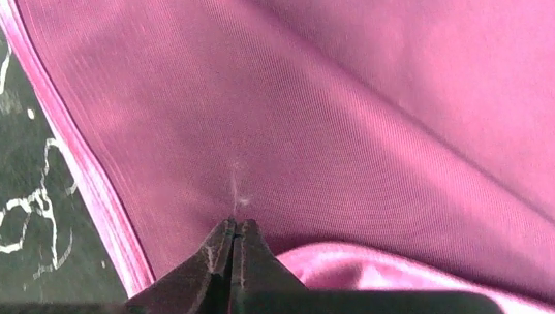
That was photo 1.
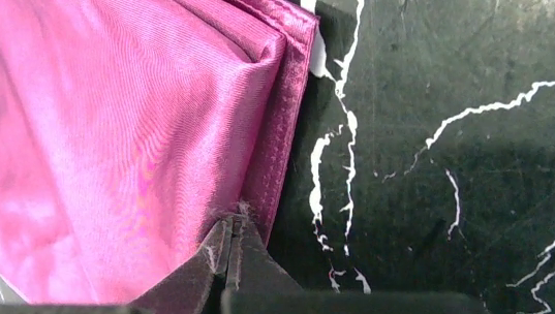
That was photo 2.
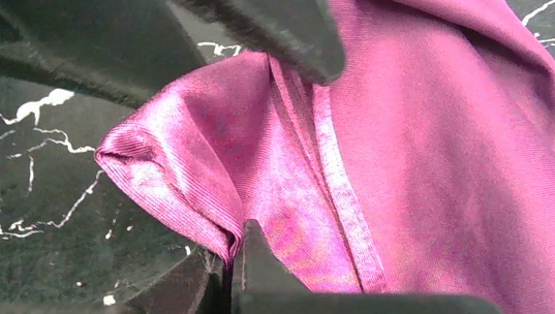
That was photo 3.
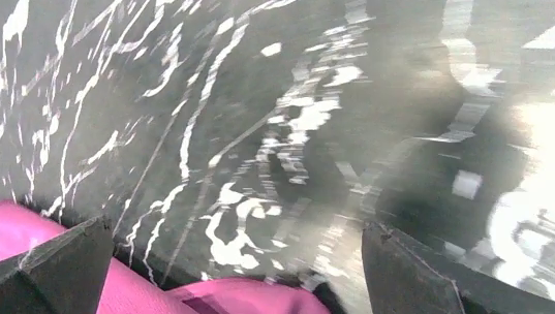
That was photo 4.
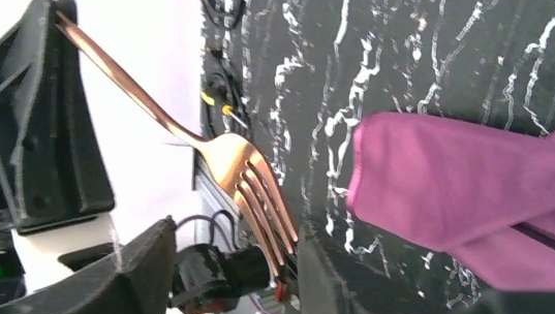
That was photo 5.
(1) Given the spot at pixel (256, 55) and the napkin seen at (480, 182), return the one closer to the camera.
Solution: the napkin seen at (480, 182)
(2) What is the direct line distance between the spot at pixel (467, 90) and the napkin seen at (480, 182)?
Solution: around 69 millimetres
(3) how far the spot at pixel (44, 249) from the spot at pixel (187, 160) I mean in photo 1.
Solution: around 93 millimetres
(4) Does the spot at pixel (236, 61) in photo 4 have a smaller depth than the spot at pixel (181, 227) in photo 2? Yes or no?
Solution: no
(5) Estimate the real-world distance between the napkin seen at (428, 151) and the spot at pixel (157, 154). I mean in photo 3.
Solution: around 87 millimetres
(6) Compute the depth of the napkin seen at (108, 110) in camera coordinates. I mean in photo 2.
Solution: around 180 millimetres
